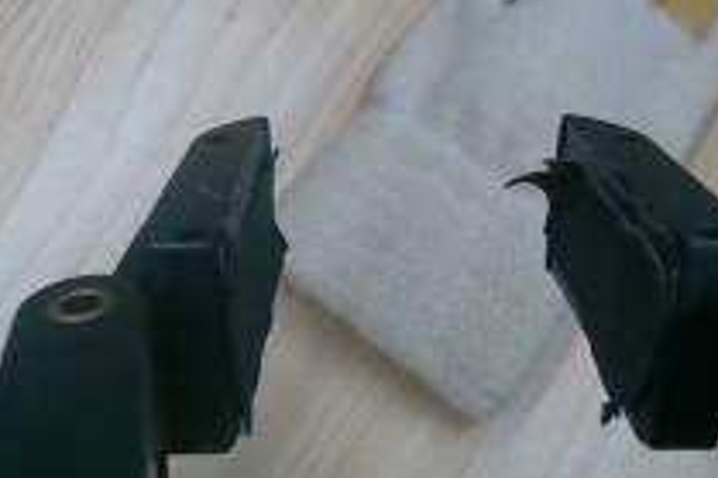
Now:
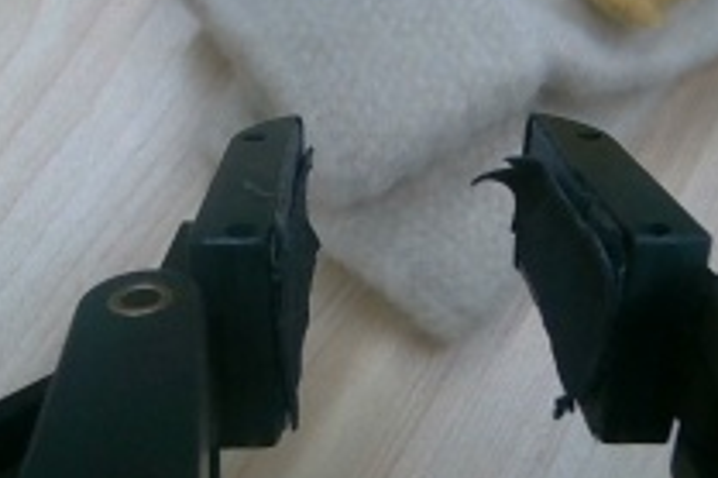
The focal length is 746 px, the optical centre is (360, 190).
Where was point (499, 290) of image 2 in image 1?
[520, 376]
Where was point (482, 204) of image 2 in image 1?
[505, 301]
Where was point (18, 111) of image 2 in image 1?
[103, 219]
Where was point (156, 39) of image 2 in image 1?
hidden
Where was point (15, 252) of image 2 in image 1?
hidden
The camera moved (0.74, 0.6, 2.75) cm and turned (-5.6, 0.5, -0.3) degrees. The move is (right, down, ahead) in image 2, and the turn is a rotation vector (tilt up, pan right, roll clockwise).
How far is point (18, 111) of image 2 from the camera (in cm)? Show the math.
Match in image 1: (103, 219)
Lens distortion: small
With the camera's turn undone = (103, 219) rotated by (5.6, -0.5, 0.3) degrees = (95, 145)
Disparity in x = 95 - 18 = 77 px
Pixels from centre = 95 - 360 = -265 px
Depth = (focal length * move right - pixels from centre * move ahead) / disparity = (746 * 0.74 - (-265) * 2.75) / 77 = (552.04 - (-728.75)) / 77 = 1280.79 / 77 = 16.6 cm
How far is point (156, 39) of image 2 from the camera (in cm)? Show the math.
Match in image 1: hidden, so can't triangulate
Depth ~ 17.6 cm
